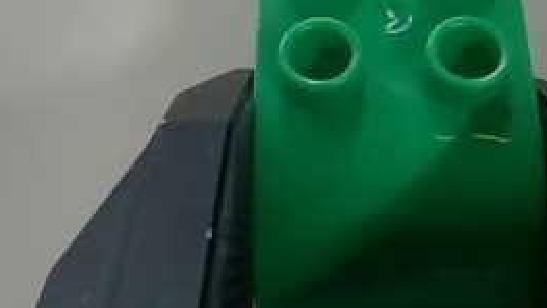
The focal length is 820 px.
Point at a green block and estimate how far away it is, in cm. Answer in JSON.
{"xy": [392, 142], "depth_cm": 8.4}
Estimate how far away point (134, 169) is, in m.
0.07
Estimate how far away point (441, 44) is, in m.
0.09
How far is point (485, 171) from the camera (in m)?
0.08
